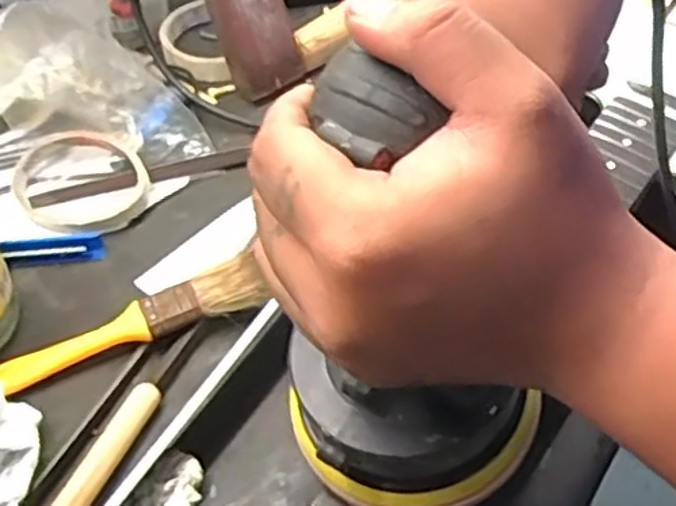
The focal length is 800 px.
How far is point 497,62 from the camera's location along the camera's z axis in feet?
0.71

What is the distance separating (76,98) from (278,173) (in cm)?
41.3

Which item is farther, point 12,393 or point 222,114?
point 222,114

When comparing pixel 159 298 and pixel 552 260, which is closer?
pixel 552 260

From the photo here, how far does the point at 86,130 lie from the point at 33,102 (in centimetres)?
4.3

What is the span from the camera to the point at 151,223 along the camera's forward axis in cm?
56.8

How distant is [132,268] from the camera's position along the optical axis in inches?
21.88

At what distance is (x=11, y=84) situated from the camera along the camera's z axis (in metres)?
0.59

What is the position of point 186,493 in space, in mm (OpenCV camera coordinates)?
(-79, 126, 429)

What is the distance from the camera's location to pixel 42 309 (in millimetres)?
544

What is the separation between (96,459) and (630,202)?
1.159 feet

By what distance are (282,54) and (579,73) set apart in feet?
1.26

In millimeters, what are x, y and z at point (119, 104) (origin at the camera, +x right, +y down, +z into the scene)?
(-157, -108, 596)

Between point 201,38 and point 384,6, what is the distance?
0.51 meters

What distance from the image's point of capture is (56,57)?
578mm

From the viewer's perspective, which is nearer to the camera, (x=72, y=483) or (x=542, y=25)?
(x=542, y=25)

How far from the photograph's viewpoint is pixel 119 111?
0.59 m

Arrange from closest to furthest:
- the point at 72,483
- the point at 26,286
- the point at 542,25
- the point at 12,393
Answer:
the point at 542,25 → the point at 72,483 → the point at 12,393 → the point at 26,286

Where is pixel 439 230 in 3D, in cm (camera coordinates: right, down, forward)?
(2.7, -0.6, 21.2)

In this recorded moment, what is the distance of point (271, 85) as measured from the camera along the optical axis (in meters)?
0.64

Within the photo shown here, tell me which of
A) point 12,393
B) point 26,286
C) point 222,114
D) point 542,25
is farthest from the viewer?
point 222,114

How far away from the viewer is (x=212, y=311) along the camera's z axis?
49.9 centimetres

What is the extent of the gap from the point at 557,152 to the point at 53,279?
16.23 inches
